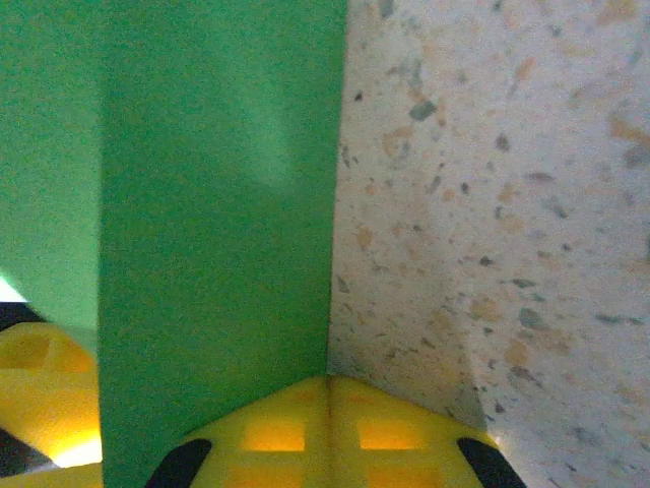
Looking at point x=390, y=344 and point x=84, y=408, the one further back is point x=84, y=408.
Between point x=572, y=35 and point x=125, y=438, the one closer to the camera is point x=572, y=35.
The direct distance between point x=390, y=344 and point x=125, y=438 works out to 0.045 m.
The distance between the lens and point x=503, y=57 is 0.036 m.
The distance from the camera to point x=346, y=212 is 0.062 m.
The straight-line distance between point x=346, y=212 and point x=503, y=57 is 0.031 m.
